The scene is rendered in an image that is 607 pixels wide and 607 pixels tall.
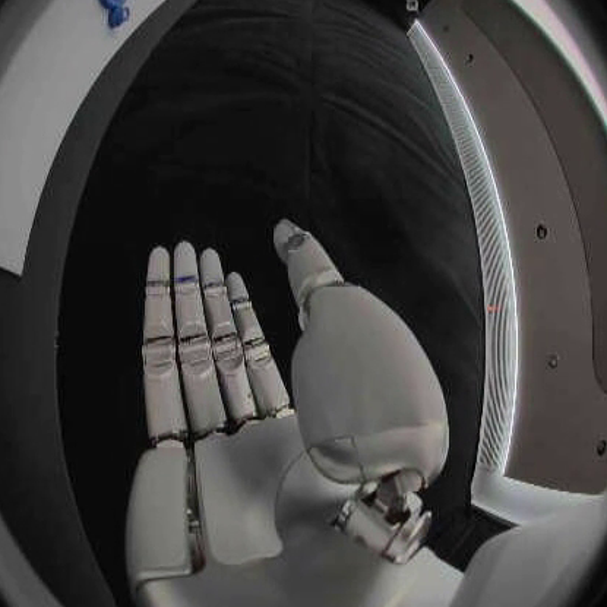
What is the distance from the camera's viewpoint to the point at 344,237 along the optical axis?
0.586 meters

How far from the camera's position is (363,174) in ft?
2.065

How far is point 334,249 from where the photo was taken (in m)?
0.573

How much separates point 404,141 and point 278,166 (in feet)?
2.046

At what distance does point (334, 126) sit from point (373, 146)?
171 mm

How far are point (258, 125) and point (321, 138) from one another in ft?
0.709

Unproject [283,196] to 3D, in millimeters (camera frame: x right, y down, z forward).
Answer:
(-57, -246, 535)

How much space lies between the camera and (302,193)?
1.820ft

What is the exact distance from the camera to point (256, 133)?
0.519 metres

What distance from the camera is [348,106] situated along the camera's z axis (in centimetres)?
64.3

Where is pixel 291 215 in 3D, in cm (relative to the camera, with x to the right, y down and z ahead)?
(-3.2, -20.0, 54.0)

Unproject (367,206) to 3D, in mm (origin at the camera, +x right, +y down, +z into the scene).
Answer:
(220, -261, 623)

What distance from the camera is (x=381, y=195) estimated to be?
0.644m

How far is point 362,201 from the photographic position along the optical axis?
618 mm

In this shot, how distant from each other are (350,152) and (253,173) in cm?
35.7

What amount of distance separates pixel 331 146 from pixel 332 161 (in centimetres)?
5.2

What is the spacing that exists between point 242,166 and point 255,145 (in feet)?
0.250

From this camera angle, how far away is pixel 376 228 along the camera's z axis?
62.4cm
